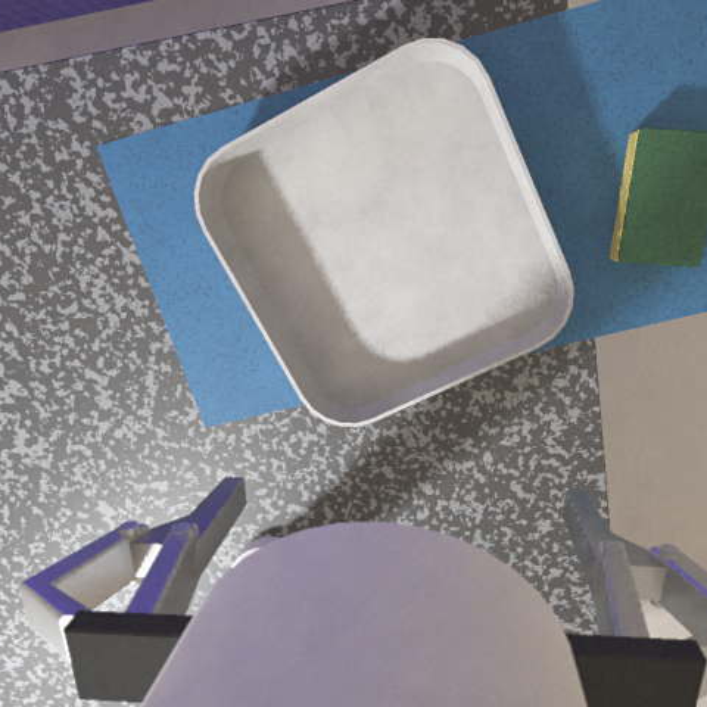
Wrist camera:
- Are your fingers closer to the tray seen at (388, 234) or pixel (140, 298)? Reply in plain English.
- The jaws are nearer to one of the tray and pixel (140, 298), namely the tray.
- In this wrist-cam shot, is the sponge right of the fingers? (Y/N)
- Y.
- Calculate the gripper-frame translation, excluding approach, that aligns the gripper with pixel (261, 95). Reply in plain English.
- Depth aside, aligning with pixel (261, 95) needs a move of 15.0 cm left and 18.3 cm up.
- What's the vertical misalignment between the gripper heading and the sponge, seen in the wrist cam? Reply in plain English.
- In the wrist camera image, the vertical offset of the sponge from the gripper's pointing line is 9.7 cm up.
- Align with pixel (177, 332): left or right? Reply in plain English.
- To bring the tool in line with pixel (177, 332), nudge it left.
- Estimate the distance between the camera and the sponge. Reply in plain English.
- The photo places the sponge at a depth of 43.5 cm.
